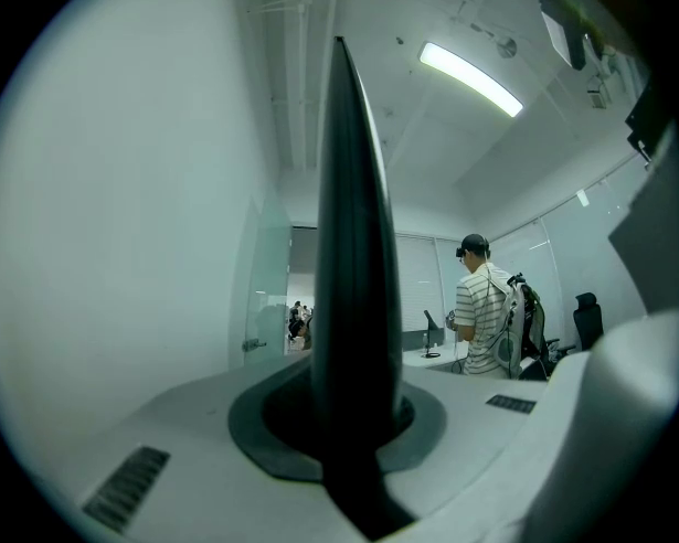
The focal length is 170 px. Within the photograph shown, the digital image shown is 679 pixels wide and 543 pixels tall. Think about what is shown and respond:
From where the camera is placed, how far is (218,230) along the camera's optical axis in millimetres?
824

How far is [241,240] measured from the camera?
3.688ft

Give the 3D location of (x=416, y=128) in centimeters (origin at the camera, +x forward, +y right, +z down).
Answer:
(168.4, 104.0, -189.3)

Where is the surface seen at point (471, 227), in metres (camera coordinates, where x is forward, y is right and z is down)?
(2.585, 2.469, -0.800)

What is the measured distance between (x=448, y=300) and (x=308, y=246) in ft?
7.07

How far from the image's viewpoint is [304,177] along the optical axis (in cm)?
232.2

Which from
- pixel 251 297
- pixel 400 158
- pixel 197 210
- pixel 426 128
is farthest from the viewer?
pixel 400 158

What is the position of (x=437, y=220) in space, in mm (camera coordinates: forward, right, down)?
(2483, 1639, -849)

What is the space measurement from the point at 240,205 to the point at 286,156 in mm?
1566

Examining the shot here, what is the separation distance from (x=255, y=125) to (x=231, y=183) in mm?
723

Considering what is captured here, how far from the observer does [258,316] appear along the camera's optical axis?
1294 millimetres

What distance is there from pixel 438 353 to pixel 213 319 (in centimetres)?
223.8

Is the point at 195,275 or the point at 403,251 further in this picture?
the point at 403,251

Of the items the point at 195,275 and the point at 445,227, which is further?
the point at 445,227

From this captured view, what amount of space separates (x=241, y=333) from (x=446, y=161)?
3.58 metres

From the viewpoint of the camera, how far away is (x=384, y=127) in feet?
5.75

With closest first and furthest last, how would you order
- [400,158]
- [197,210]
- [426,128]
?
[197,210] < [426,128] < [400,158]

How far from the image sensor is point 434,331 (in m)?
2.05

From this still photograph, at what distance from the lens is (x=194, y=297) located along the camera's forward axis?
2.095 feet

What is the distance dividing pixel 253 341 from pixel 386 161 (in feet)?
9.30

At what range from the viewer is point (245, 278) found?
1196 millimetres

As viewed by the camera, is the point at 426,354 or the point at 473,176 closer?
the point at 426,354

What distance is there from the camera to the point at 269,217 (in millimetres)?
1551
